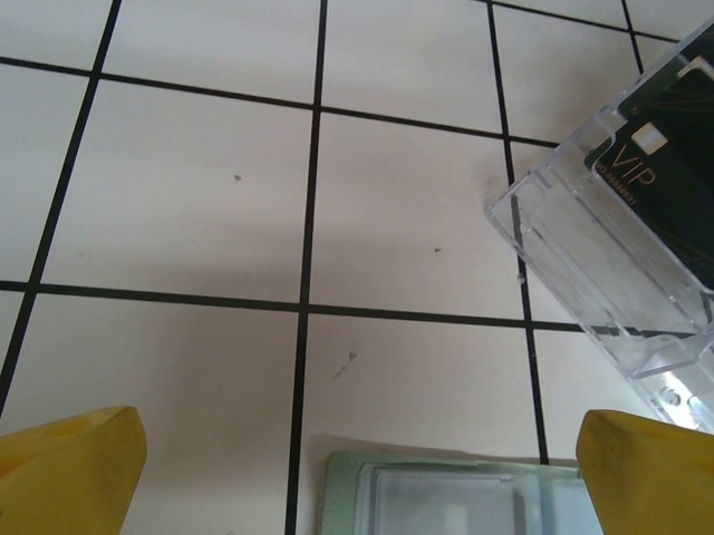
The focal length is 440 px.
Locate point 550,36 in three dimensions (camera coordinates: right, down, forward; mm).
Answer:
(119, -142, 266)

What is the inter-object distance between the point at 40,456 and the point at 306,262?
0.123 meters

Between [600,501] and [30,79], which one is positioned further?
[30,79]

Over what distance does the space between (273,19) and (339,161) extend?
0.293 ft

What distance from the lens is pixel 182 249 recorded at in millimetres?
176

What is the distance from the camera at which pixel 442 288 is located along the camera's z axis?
7.59 inches

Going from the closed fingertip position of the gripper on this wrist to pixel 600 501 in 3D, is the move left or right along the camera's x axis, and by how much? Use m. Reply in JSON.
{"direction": "right", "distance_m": 0.049}

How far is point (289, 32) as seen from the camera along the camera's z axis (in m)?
0.226

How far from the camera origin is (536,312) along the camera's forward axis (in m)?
0.198

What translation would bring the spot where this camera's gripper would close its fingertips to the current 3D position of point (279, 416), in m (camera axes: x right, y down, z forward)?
(-0.029, 0.019, 0.068)

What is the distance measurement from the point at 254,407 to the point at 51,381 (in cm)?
7.0

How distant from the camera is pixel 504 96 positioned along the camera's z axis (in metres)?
0.241

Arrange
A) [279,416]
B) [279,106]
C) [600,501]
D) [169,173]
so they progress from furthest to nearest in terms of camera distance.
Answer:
[279,106], [169,173], [279,416], [600,501]

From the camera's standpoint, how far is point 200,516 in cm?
14.6

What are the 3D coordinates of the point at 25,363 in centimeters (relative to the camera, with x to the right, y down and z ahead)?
(-11.4, 3.2, 15.1)

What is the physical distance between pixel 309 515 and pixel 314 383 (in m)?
0.045

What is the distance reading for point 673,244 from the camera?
19.4cm

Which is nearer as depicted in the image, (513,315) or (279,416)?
(279,416)

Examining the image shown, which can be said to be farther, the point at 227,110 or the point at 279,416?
the point at 227,110

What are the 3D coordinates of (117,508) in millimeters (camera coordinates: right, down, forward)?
(-47, 47, 86)

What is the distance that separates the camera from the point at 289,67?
21.8 cm

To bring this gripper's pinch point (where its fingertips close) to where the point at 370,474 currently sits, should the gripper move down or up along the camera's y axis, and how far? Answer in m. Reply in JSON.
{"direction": "down", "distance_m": 0.041}

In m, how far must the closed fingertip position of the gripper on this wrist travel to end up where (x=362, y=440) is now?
0.076

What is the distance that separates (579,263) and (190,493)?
19.1 centimetres

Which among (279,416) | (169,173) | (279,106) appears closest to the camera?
(279,416)

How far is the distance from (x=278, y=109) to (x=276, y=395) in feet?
0.427

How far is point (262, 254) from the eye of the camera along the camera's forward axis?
182 mm
